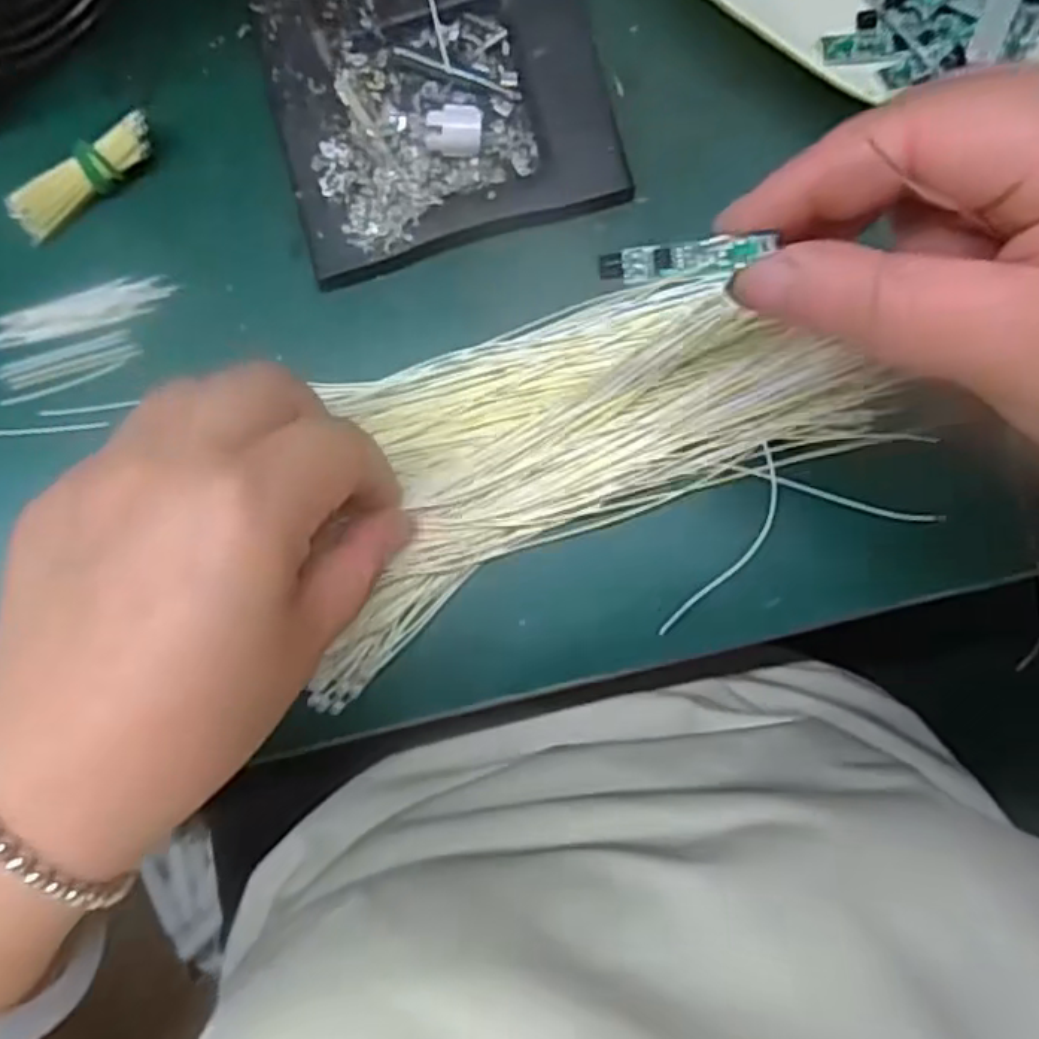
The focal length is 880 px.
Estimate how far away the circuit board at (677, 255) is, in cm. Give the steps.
Edges: (598, 272), (778, 243)
Physical size ≈ 3.9 cm
Size in pixels = √((778 - 598)² + (272 - 243)²) = 182 px
Distance = focal length × physical size / size in pixels = 880 × 3.9 / 182 = 18.9 cm
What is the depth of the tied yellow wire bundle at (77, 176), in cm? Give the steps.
Edges: (17, 224), (148, 122)
Physical size ≈ 5.3 cm
Size in pixels = √((148 - 17)² + (224 - 122)²) = 166 px
Distance = focal length × physical size / size in pixels = 880 × 5.3 / 166 = 28.1 cm
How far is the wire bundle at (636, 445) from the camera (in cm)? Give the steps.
Edges: (308, 692), (896, 408)
Physical size ≈ 19.5 cm
Size in pixels = √((896 - 308)² + (692 - 408)²) = 653 px
Distance = focal length × physical size / size in pixels = 880 × 19.5 / 653 = 26.3 cm
